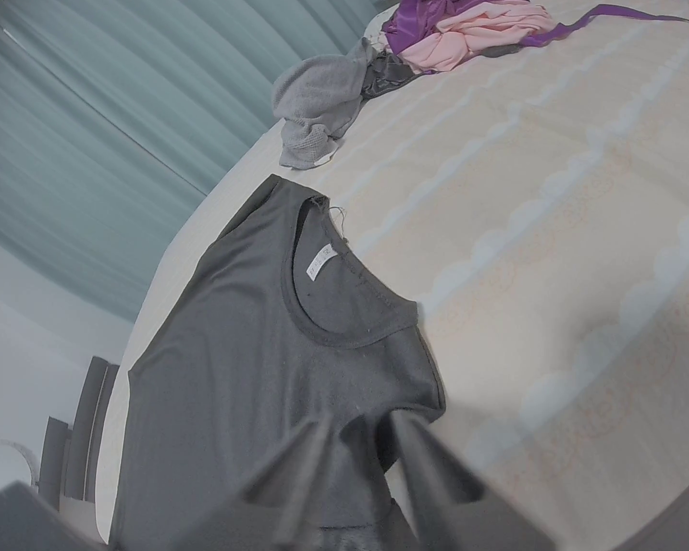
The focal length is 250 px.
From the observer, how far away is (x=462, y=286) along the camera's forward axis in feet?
0.412

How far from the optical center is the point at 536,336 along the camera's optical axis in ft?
0.293

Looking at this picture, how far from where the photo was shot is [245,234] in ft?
1.096

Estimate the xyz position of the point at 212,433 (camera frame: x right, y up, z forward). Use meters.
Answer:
(-0.121, -0.141, 0.185)

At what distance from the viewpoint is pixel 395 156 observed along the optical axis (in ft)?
0.764

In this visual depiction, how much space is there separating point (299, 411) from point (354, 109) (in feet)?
1.443

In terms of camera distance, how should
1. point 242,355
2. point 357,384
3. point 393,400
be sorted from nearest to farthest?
point 393,400 < point 357,384 < point 242,355

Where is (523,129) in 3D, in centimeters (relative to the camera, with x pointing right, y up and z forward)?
(13.4, 11.2, 14.6)

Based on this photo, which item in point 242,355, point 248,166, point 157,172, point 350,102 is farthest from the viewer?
point 157,172

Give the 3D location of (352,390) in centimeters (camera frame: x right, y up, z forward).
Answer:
(0.4, -6.2, 12.7)

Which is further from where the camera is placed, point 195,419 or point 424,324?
point 195,419

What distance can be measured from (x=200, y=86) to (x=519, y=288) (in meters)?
1.682

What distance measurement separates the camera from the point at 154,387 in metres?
0.334

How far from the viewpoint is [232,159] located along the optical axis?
1.402 meters

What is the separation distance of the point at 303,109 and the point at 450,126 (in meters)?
0.226

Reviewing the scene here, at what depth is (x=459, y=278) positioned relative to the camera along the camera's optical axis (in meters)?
0.129

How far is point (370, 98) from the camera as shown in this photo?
0.391 meters

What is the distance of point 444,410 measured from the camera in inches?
3.89

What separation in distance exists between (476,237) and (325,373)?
4.84 inches

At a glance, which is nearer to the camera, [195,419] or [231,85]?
[195,419]

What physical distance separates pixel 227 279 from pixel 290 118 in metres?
0.246

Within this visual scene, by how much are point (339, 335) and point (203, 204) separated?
1.253m

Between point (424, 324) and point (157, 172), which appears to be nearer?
point (424, 324)
